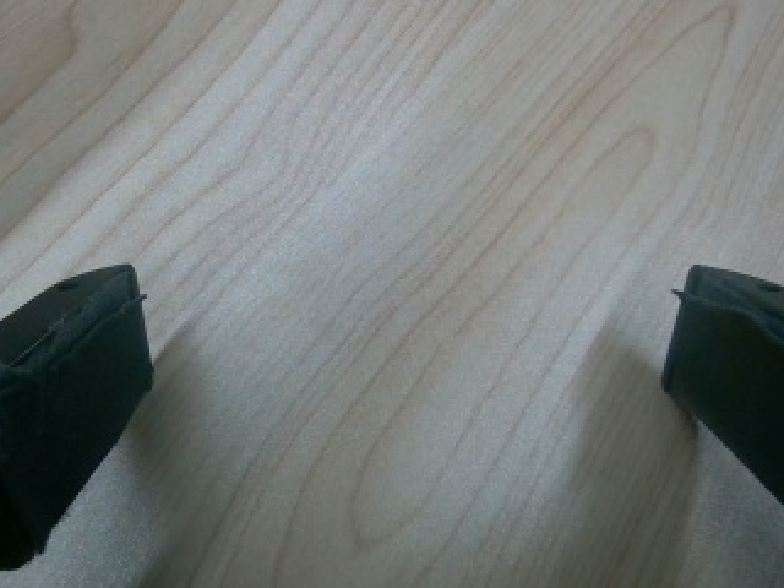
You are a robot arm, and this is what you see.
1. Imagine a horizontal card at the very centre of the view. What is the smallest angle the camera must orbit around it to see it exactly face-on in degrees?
23°
